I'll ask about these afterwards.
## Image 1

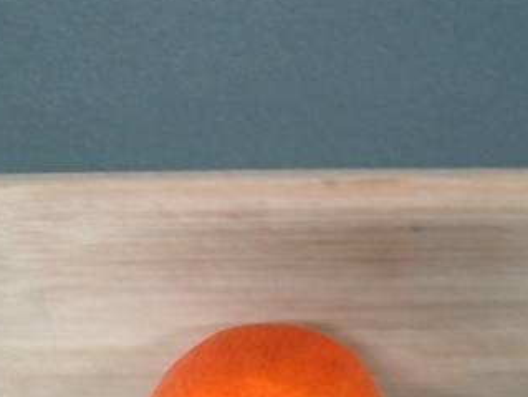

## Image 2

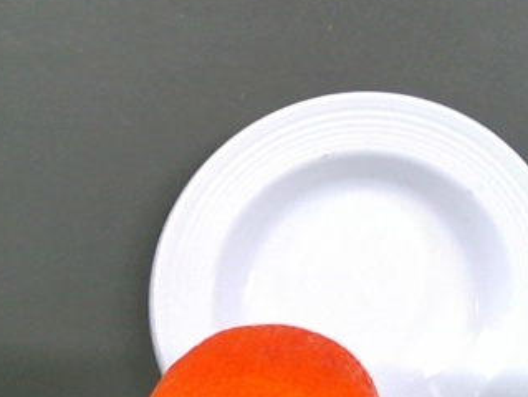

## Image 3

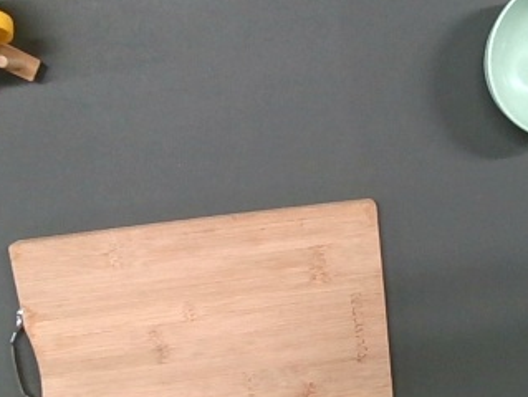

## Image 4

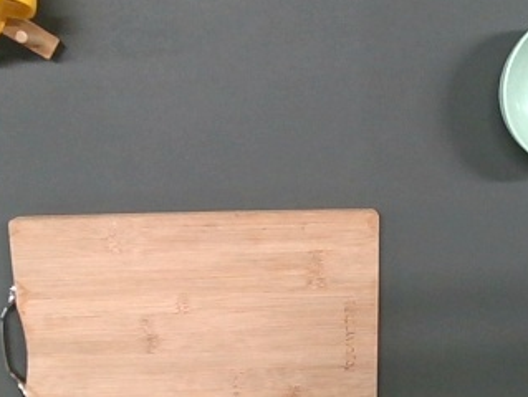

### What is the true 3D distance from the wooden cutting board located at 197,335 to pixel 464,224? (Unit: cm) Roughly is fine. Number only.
27

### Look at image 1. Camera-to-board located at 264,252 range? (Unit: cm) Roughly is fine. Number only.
18

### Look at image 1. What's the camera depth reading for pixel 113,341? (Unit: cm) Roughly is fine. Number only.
19

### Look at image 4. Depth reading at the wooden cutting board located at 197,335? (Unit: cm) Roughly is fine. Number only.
60

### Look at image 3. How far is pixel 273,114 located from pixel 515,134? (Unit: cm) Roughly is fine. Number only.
22

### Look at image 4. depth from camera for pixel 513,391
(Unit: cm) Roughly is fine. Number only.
61

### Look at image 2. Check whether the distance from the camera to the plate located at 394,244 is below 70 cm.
yep

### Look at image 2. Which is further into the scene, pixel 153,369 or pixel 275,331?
pixel 153,369

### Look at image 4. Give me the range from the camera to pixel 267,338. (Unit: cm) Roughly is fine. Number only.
60

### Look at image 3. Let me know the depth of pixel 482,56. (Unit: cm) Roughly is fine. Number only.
57

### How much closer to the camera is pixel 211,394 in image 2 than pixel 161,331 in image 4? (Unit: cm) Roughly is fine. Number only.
46

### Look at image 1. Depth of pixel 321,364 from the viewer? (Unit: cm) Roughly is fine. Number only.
15

